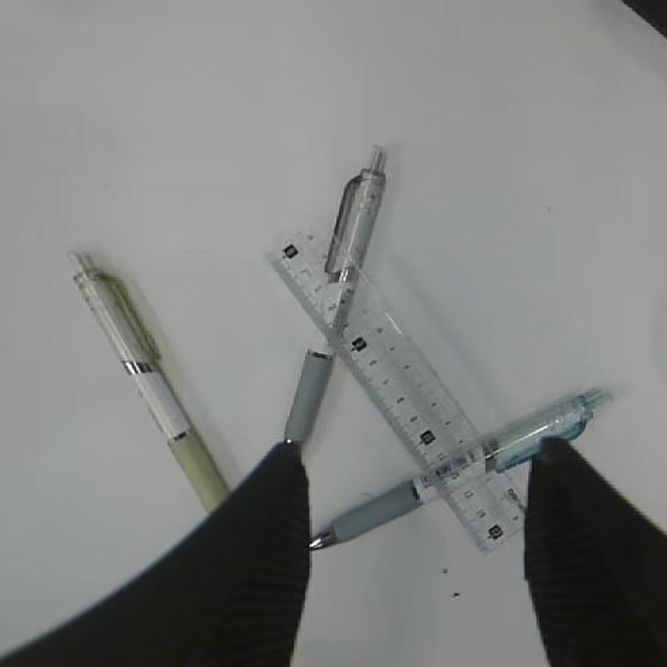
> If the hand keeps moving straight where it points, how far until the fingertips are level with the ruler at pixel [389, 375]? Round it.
0.17 metres
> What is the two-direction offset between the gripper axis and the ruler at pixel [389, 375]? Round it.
0.01 metres to the left, then 0.08 metres down
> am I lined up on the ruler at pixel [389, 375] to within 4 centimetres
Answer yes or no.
No
